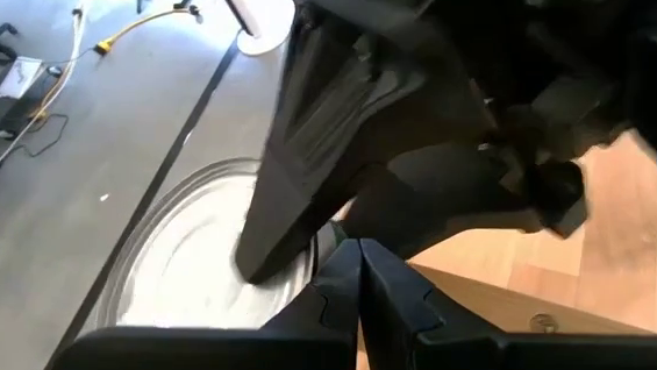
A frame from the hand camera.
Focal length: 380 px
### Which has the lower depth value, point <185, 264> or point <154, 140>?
Point <185, 264>.

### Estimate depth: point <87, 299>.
4.9 feet.

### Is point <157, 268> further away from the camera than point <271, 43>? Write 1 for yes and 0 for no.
0

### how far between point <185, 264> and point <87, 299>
5.7 feet.

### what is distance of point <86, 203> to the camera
5.9 feet.

